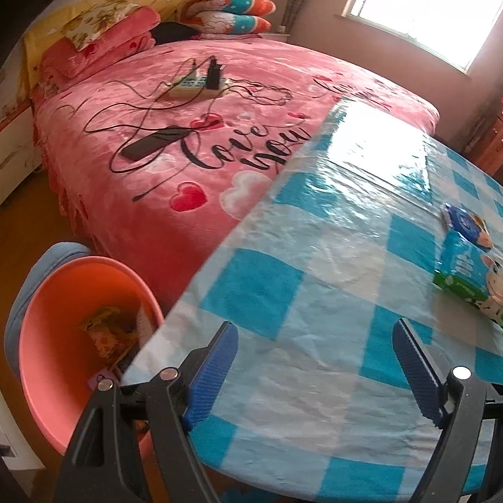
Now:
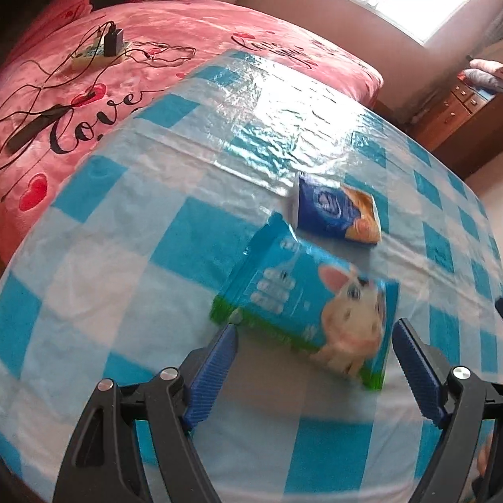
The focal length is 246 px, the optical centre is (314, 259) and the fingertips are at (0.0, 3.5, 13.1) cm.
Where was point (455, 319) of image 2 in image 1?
out of view
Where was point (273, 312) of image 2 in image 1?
[468, 276]
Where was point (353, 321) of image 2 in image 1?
[497, 284]
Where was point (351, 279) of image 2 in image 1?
[493, 262]
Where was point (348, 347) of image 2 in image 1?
[497, 299]
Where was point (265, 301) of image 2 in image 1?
[463, 271]
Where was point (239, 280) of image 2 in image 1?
[445, 261]
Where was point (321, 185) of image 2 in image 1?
[458, 210]
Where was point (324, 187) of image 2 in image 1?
[460, 212]
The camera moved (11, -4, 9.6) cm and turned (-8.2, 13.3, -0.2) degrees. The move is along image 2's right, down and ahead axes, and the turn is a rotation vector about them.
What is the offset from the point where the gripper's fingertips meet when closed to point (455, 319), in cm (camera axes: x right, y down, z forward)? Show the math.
Match in image 1: out of view, so can't triangulate
Depth: about 23.2 cm
Right of the camera: about 15.5 cm
Down from the camera: about 6.5 cm
From the fingertips = (right, down, depth) - fingertips = (15.5, 6.5, 23.2) - (0.0, 3.5, 13.1) = (15.5, 3.0, 10.1) cm
Between the fingers? no
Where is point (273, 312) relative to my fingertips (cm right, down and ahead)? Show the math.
Match in image 1: (468, 276)
Lens distortion: too large to triangulate
Depth: about 11.9 cm
Right of the camera = (x - centre x) * depth / focal length = (273 - 314) * 11.9 / 246 = -2.0 cm
Down from the camera = (y - centre y) * depth / focal length = (312 - 259) * 11.9 / 246 = 2.6 cm
From the fingertips = (right, down, depth) - fingertips = (-2.0, 2.6, 11.9) - (0.0, 3.5, 13.1) = (-2.0, -0.9, -1.2) cm
Between the fingers? maybe
